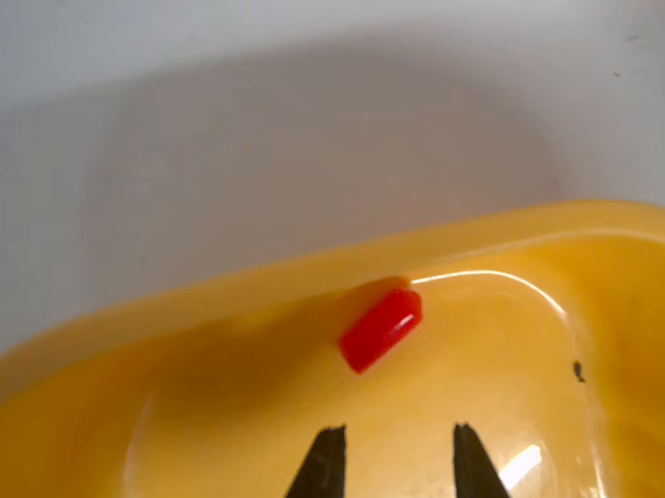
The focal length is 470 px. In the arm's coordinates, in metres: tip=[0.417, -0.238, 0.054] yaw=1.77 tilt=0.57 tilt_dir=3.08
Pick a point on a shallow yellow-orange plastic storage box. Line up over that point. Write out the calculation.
Shallow yellow-orange plastic storage box: at (90, 479)
Spot straight below the gripper: (378, 387)
Offset right in the image ≈ -0.071 m
Offset up in the image ≈ -0.014 m
Image right, in the arm's axes = (cos(yaw), sin(yaw)) = (cos(1.77), sin(1.77)) = (-0.198, 0.980)
Image up, in the arm's axes = (-sin(yaw), cos(yaw)) = (-0.980, -0.198)
Move = offset right × image right + offset up × image up = -0.071 × (-0.198, 0.980) + (-0.014) × (-0.980, -0.198) = (0.028, -0.067) m
Target = tip + move = (0.417, -0.238) + (0.028, -0.067) = (0.445, -0.305) m
Distance to move = √(0.028² + (-0.067)²) = 0.073 m
Lined up to begin with (within 0.02 m)? 0.073 ≥ 0.02, so no
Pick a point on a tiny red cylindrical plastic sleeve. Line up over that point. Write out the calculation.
Tiny red cylindrical plastic sleeve: at (394, 315)
Spot straight below the gripper: (378, 387)
Offset right in the image ≈ 0.003 m
Offset up in the image ≈ 0.020 m
Image right, in the arm's axes = (cos(yaw), sin(yaw)) = (cos(1.77), sin(1.77)) = (-0.198, 0.980)
Image up, in the arm's axes = (-sin(yaw), cos(yaw)) = (-0.980, -0.198)
Move = offset right × image right + offset up × image up = 0.003 × (-0.198, 0.980) + 0.020 × (-0.980, -0.198) = (-0.020, -0.001) m
Target = tip + move = (0.417, -0.238) + (-0.020, -0.001) = (0.397, -0.239) m
Distance to move = √((-0.020)² + (-0.001)²) = 0.02002 m
Lined up to begin with (within 0.02 m)? 0.02002 ≥ 0.02, so no
